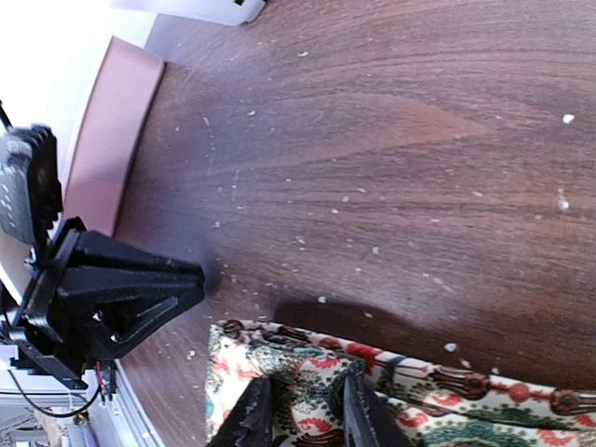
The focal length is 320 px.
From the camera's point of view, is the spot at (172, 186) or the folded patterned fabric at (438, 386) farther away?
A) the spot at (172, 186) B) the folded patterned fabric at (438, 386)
A) the spot at (172, 186)
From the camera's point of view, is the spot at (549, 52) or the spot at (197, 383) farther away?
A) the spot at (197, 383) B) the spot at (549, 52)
A) the spot at (197, 383)
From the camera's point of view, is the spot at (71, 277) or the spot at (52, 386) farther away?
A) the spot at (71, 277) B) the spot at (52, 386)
B) the spot at (52, 386)
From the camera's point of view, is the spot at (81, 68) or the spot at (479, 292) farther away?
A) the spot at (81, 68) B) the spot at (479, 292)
A) the spot at (81, 68)
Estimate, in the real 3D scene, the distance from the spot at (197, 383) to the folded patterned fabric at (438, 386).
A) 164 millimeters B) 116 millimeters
A) 164 millimeters
